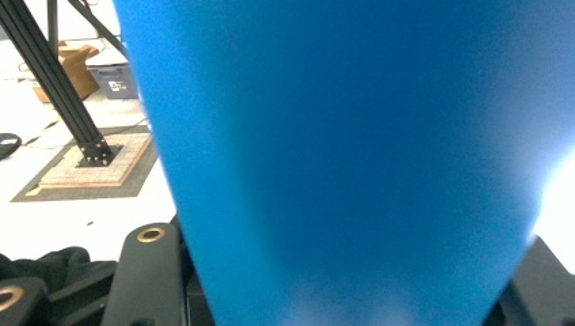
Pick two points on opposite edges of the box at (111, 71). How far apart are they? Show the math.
True span ≈ 44.5 cm
Endpoints: (101, 55), (130, 99)
Span in pixels = √((130 - 101)² + (99 - 55)²) = 53 px
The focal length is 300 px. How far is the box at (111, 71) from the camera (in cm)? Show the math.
Depth = focal length × true span / span in pixels = 300 × 44.5 / 53 = 251.9 cm
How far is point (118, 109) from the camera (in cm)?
222.0
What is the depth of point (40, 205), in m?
1.411
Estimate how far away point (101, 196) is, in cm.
143.2
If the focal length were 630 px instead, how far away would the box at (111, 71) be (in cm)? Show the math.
Depth = focal length × true span / span in pixels = 630 × 44.5 / 53 = 529.0 cm
